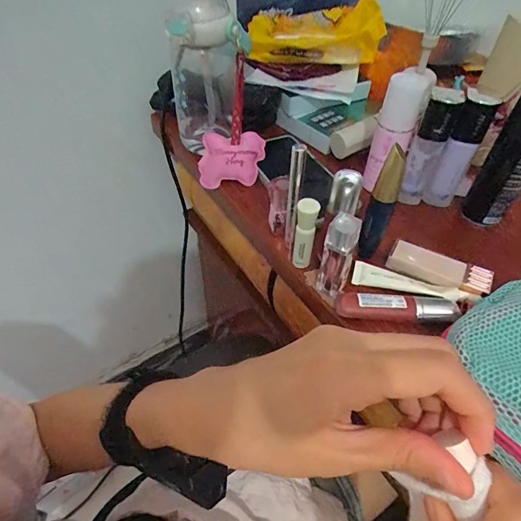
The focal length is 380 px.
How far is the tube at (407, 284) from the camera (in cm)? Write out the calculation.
Edge pixels: (352, 271), (474, 302)
Physical span ≈ 11.5 cm
Span in the image = sqrt((474 - 352)^2 + (302 - 271)^2) = 126 px
Depth = focal length * physical span / span in the image = 380 * 11.5 / 126 = 34.7 cm
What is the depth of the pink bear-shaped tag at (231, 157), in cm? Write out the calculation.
Edge pixels: (200, 159), (264, 158)
Physical span ≈ 7.6 cm
Span in the image = sqrt((264 - 200)^2 + (159 - 158)^2) = 64 px
Depth = focal length * physical span / span in the image = 380 * 7.6 / 64 = 45.1 cm
